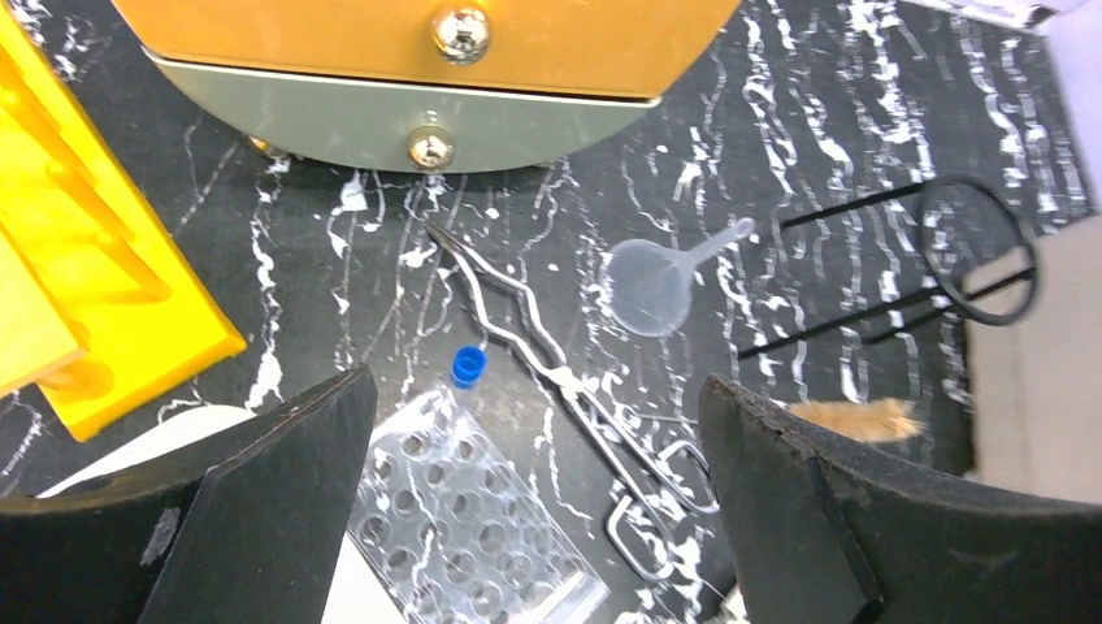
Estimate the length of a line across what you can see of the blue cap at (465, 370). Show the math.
Actual size ≈ 2.4 cm
Endpoints: (459, 388), (475, 347)
Size in pixels = √((475 − 459)² + (388 − 347)²) = 44 px
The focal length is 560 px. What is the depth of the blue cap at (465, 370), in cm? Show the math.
Distance from the camera = focal length × actual size / size in pixels = 560 × 2.4 / 44 = 30.5 cm
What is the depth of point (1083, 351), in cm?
34.6
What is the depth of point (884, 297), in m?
0.420
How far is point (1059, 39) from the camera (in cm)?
59.3
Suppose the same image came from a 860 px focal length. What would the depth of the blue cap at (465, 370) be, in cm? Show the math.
Distance from the camera = focal length × actual size / size in pixels = 860 × 2.4 / 44 = 46.9 cm
